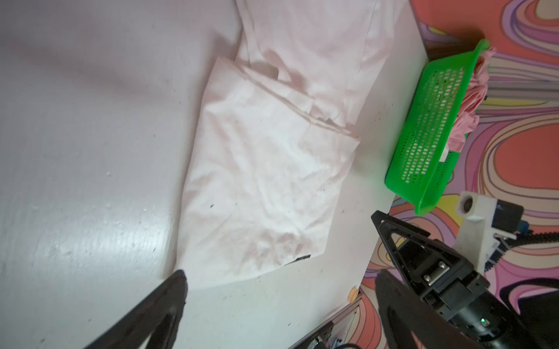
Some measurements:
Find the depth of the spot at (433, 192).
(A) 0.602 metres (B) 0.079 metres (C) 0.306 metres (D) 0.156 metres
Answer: A
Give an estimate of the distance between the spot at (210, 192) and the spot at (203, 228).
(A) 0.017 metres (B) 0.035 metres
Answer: B
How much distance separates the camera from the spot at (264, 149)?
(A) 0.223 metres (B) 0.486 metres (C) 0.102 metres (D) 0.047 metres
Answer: A
